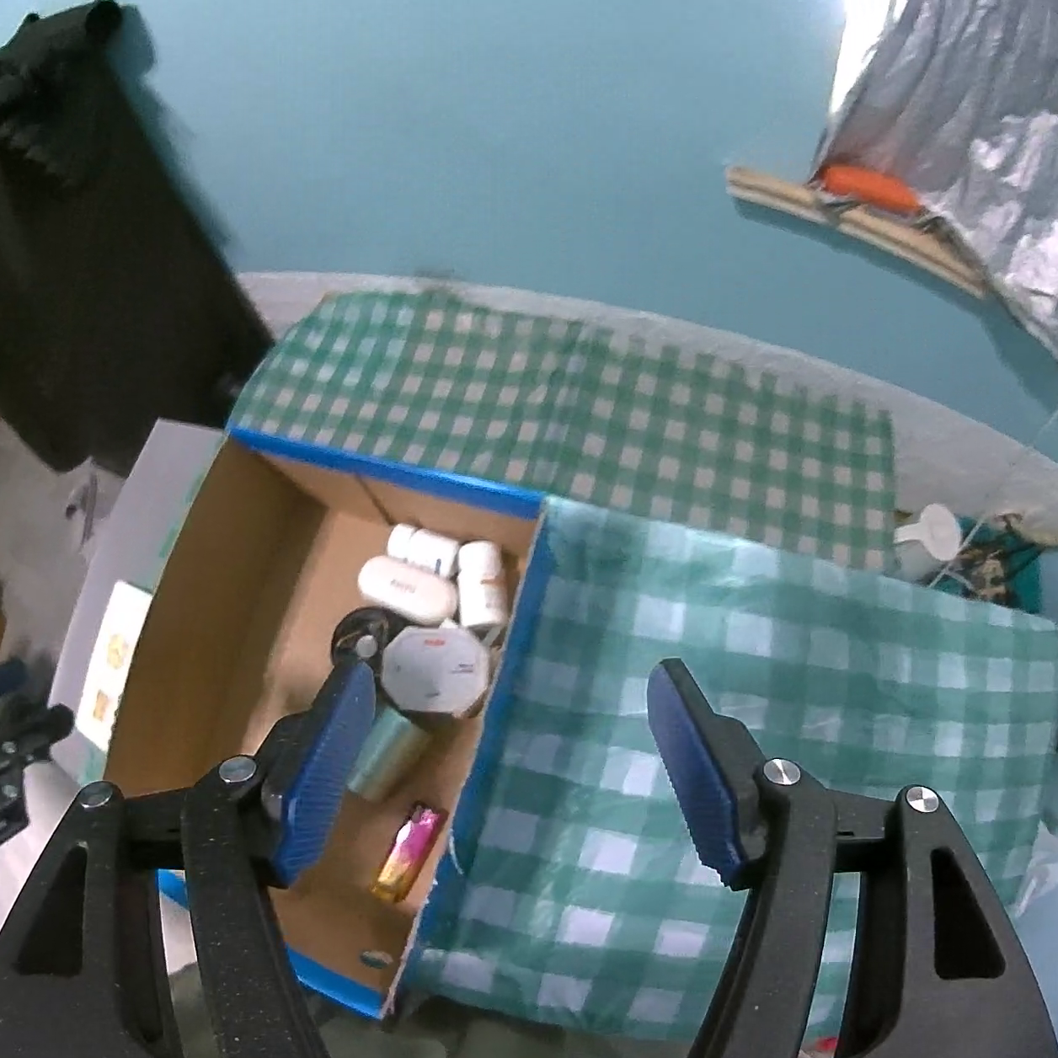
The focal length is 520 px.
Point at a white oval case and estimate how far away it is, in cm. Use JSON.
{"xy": [407, 590], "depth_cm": 34.6}
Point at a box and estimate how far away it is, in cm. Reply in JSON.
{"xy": [228, 572], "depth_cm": 34.2}
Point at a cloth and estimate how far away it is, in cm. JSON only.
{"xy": [785, 631], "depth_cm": 33.6}
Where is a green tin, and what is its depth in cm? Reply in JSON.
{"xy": [386, 754], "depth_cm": 29.3}
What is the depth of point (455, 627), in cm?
33.1
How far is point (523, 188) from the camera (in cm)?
63.5
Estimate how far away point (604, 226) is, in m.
0.661
